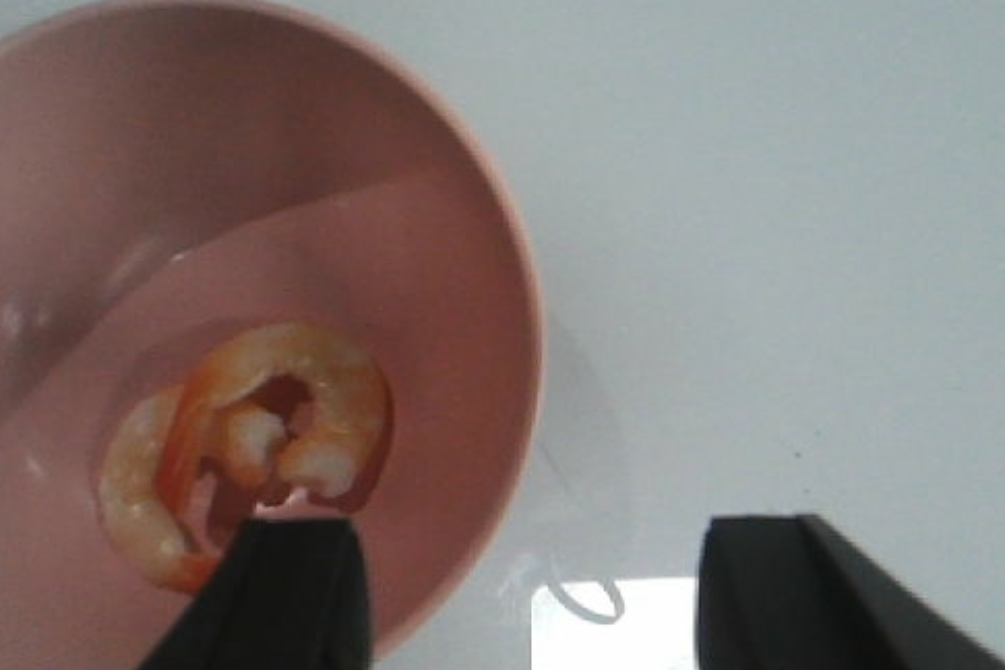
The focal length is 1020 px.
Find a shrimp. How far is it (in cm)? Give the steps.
Location: (323, 458)
Edge pixels: (171, 426), (386, 401)
Size in pixels = √((386 − 171)² + (426 − 401)²) = 216 px
True size ≈ 4.8 cm
Depth = focal length × true size / size in pixels = 1020 × 4.8 / 216 = 22.7 cm
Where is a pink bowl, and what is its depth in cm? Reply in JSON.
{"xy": [154, 176], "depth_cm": 23.0}
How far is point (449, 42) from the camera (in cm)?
26.1
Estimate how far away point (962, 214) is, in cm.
26.5
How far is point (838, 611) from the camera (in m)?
0.094
